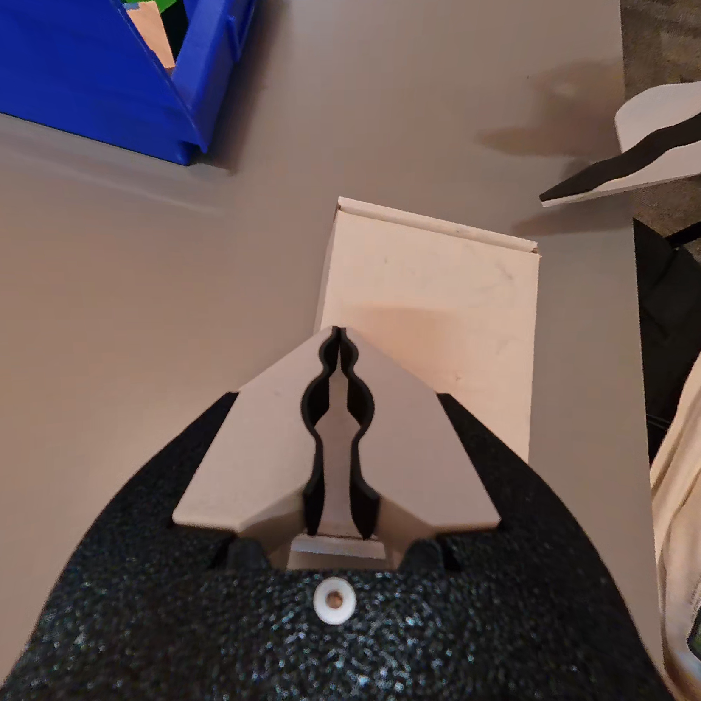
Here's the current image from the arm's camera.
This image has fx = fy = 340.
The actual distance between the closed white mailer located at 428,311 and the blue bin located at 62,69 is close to 194 mm.
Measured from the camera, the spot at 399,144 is 242 mm away.
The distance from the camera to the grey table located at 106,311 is 187 mm.
